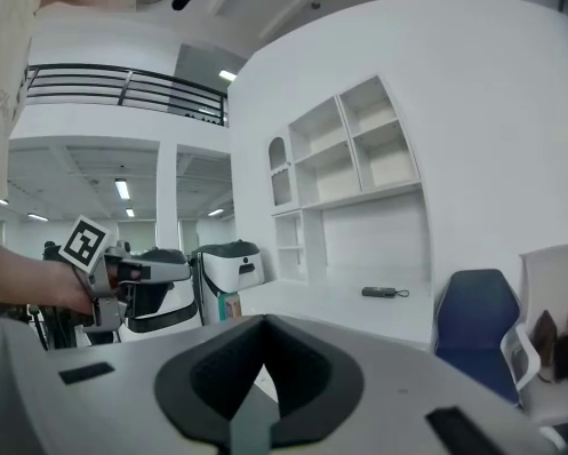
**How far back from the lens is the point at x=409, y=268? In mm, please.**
901 mm

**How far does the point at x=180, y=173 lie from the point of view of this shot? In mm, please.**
2728 mm

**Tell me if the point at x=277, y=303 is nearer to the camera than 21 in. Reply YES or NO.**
NO

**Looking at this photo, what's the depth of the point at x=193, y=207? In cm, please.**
499.4 cm

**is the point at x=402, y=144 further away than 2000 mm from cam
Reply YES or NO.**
NO

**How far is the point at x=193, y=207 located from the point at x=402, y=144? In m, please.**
5.447 m

